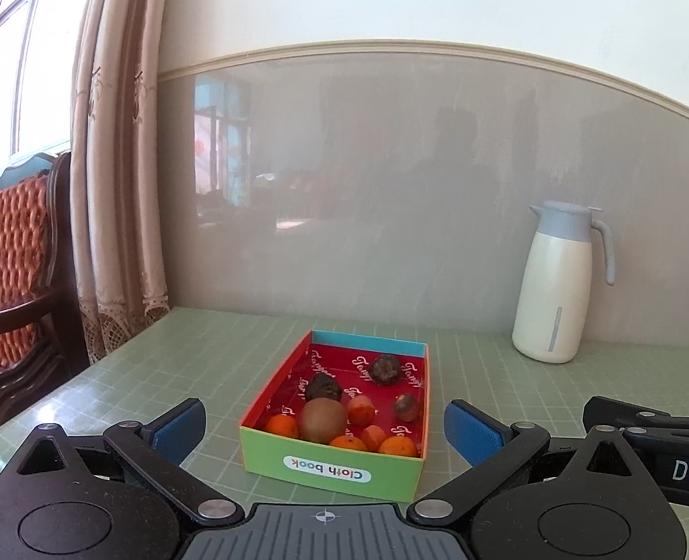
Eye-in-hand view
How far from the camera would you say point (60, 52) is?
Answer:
Close to 796 mm.
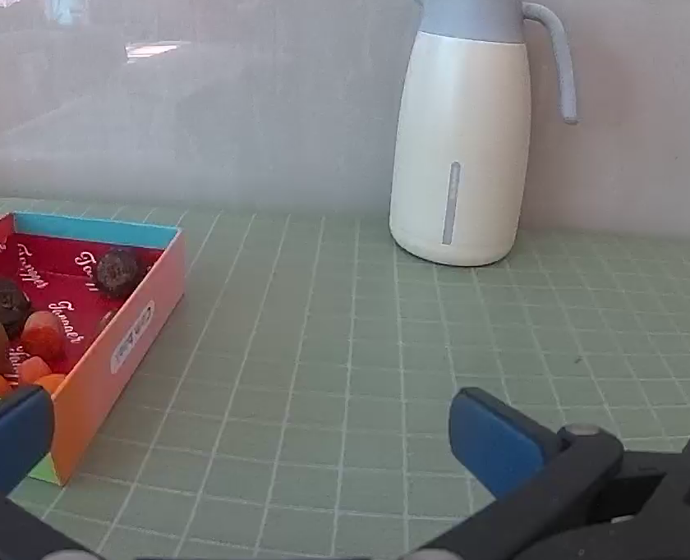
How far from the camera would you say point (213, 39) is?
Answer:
Close to 606 mm.
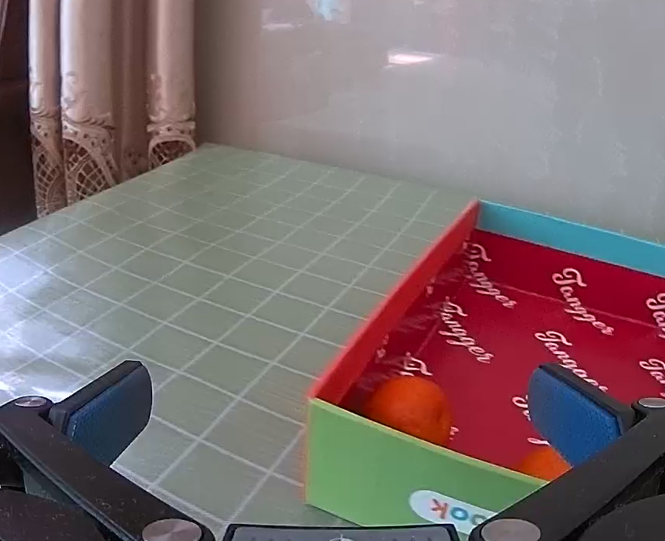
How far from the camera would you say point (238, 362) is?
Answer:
Close to 297 mm.
